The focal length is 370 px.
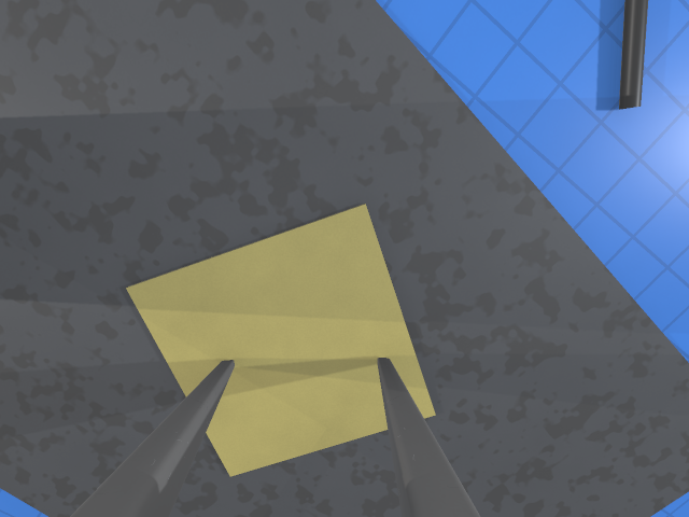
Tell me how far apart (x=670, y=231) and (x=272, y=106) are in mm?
169

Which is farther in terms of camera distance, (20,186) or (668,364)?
(668,364)

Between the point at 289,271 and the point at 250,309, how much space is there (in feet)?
0.08

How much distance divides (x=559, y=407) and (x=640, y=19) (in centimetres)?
16.0

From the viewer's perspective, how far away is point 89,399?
0.553 feet

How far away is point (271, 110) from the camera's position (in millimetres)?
136

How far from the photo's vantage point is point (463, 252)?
0.15m

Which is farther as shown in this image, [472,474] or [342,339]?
[472,474]

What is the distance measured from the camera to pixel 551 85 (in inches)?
5.38

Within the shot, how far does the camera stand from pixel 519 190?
0.15 metres

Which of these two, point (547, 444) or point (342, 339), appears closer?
point (342, 339)

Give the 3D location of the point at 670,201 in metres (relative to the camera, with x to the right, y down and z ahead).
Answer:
(0.132, -0.023, 0.150)

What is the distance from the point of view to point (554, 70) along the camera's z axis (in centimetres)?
13.5

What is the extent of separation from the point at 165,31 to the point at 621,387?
24.1 cm

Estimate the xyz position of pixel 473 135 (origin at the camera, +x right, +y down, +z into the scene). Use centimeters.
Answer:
(4.9, -4.7, 13.9)

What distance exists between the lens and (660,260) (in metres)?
0.16

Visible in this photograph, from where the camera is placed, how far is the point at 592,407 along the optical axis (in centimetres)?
17.5

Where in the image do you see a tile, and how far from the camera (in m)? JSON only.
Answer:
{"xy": [287, 338], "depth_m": 0.159}
